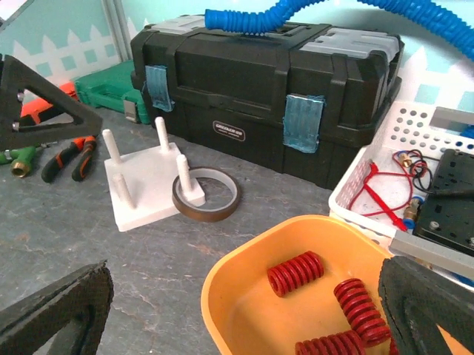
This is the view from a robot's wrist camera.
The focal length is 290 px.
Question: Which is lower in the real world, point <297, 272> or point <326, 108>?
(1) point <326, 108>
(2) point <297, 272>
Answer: 2

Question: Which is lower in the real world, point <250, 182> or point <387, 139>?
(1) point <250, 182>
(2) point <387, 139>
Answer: 1

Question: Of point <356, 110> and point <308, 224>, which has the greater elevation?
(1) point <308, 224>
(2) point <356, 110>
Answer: 2

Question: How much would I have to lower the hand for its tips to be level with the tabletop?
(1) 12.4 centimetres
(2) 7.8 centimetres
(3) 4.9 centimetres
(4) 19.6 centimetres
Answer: 4

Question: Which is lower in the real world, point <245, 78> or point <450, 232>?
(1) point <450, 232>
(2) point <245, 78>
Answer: 1

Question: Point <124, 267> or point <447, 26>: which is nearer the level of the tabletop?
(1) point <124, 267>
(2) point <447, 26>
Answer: 1

